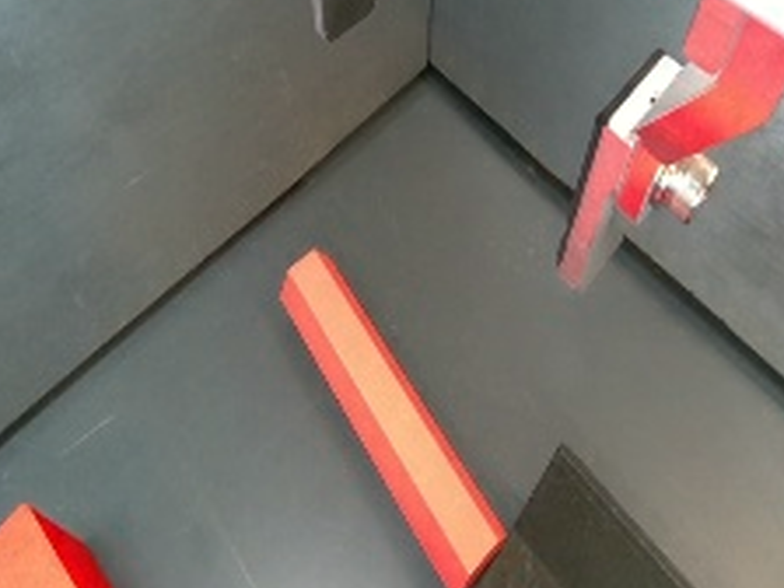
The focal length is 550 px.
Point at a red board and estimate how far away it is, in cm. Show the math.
Location: (456, 526)
Edges: (361, 438), (421, 402)
Size in the image = sqrt((421 - 361)^2 + (438 - 402)^2) = 70 px
Real size: about 3.2 cm
Distance = focal length * real size / size in the image = 550 * 3.2 / 70 = 25.1 cm
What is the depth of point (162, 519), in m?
0.269
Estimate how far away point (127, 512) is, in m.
0.270
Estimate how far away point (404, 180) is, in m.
0.368
